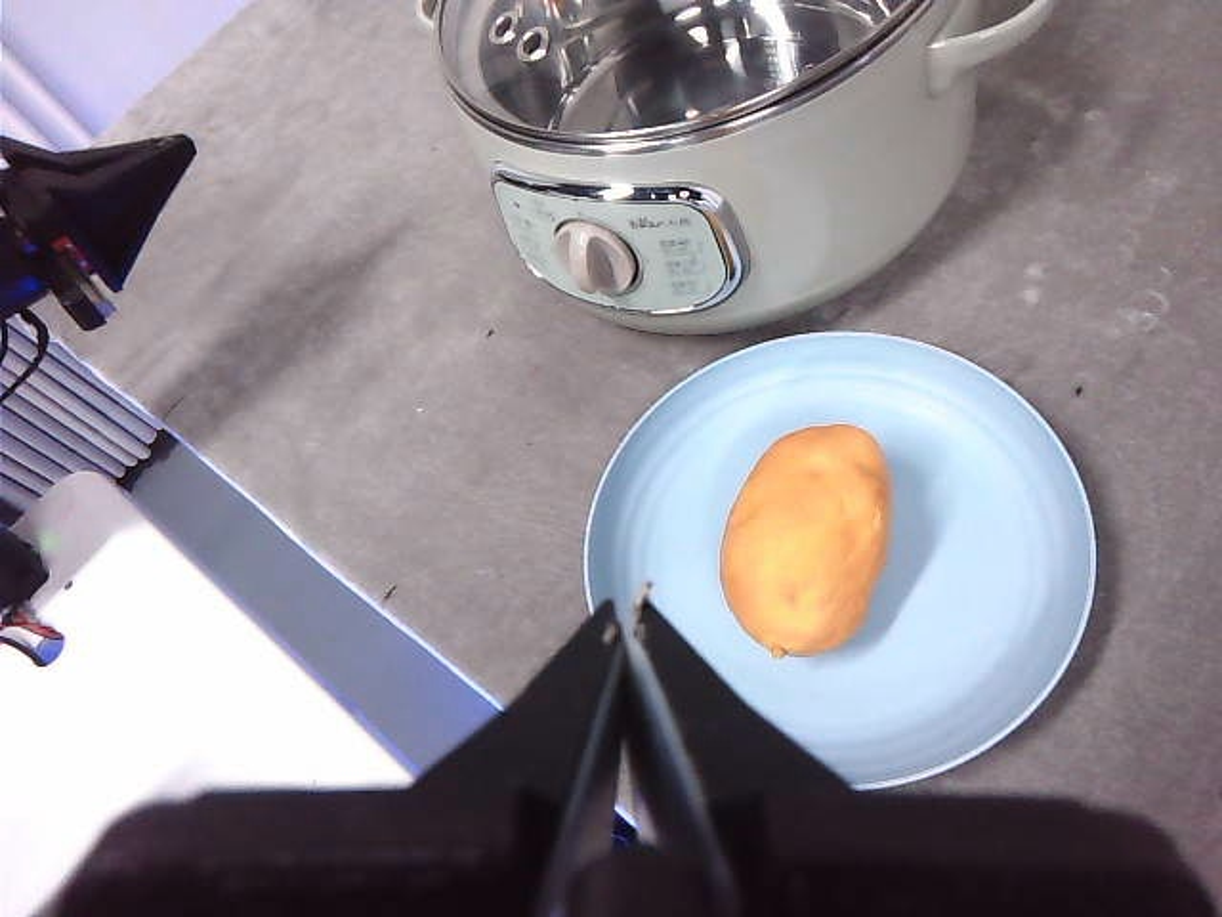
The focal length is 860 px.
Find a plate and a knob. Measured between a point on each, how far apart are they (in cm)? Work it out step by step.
Plate: at (969, 635), depth: about 33.4 cm
Knob: at (592, 253), depth: about 36.8 cm
Gap in the image plane: about 21.4 cm
Depth gap = 36.8 - 33.4 = 3.4 cm
Distance = sqrt(gap in the image plane^2 + depth gap^2) = sqrt(21.4^2 + 3.4^2) = 21.7 cm
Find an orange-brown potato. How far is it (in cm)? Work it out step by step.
Position in the image: (804, 545)
Edge pixels: (804, 430), (804, 654)
Span in the image = 654 - 430 = 224 px
Actual span: about 8.6 cm
Distance = focal length * actual span / span in the image = 860 * 8.6 / 224 = 33.0 cm
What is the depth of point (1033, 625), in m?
0.328
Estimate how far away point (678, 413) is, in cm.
40.8
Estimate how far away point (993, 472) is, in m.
0.361
